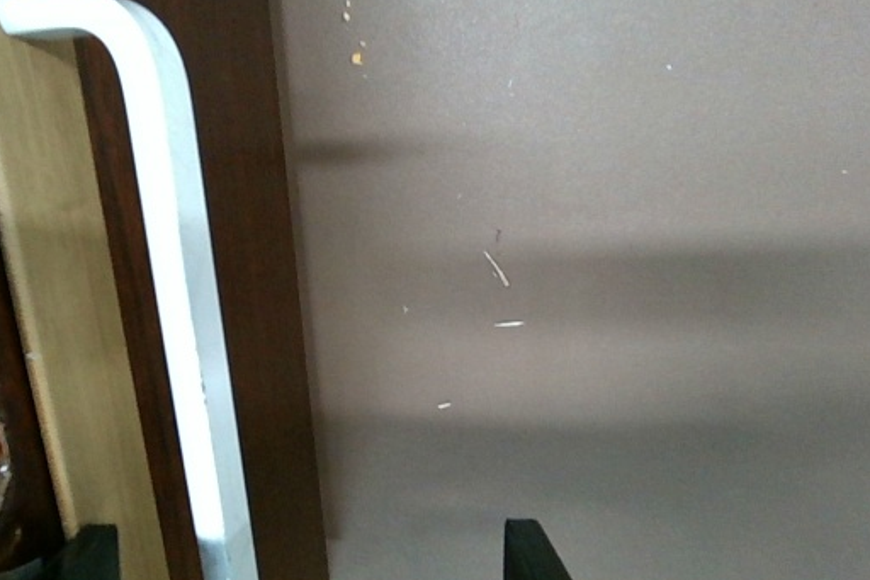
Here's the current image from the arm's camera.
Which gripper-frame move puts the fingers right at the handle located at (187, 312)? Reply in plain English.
22 mm to the left, 60 mm up and 30 mm back in the gripper frame.
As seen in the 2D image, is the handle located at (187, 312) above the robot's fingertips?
Yes.
